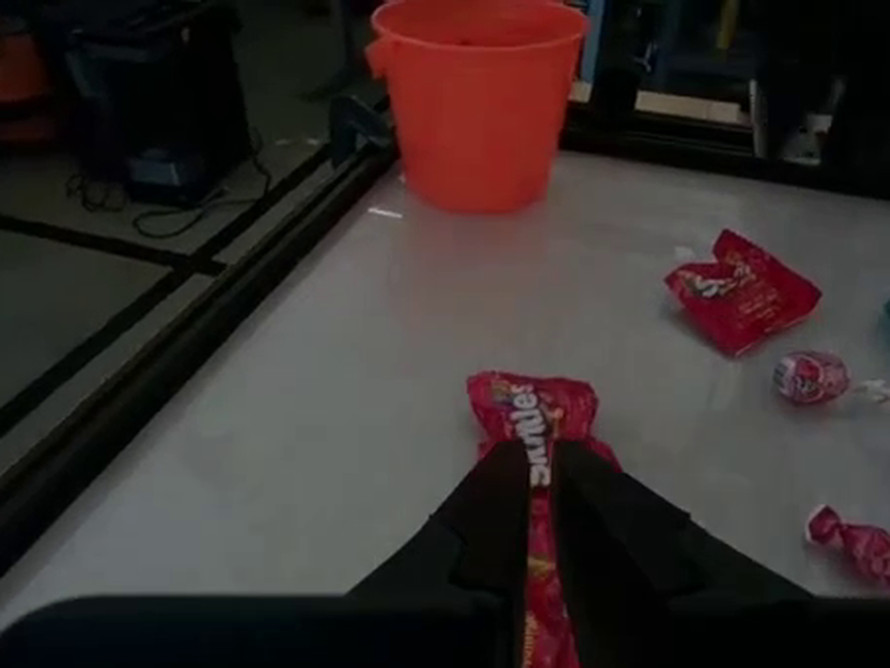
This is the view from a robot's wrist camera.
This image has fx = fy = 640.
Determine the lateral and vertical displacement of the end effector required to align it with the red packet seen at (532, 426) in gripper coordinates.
right: 0.008 meters; down: 0.067 meters
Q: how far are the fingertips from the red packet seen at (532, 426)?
0.171 meters
